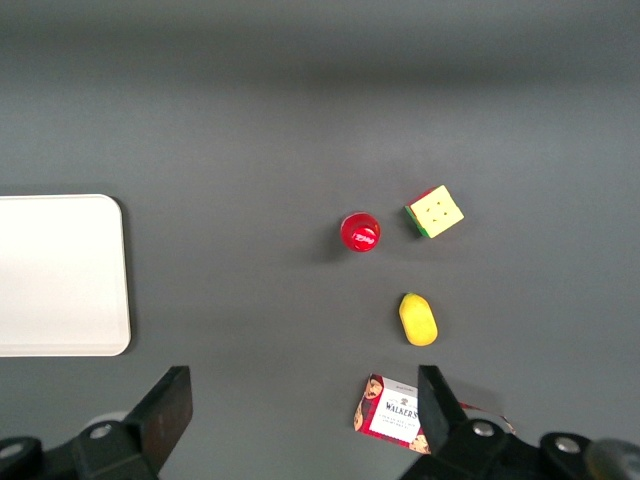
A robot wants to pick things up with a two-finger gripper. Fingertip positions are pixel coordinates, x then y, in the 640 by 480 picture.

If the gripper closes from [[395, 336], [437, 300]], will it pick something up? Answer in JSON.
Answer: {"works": true}

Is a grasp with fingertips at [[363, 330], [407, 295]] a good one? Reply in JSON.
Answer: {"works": false, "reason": "finger_hits_object"}

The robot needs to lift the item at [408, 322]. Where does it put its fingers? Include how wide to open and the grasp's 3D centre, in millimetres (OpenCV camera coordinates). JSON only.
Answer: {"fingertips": [[395, 324], [435, 311]], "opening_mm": 66, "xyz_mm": [142, 122, 605]}

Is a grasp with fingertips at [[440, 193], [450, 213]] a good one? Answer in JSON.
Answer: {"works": false, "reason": "too_narrow"}

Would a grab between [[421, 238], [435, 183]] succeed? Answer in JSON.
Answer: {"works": true}

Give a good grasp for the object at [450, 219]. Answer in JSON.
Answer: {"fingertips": [[409, 226], [453, 197]]}

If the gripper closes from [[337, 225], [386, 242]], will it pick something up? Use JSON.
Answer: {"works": true}

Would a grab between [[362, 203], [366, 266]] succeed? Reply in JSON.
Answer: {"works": true}

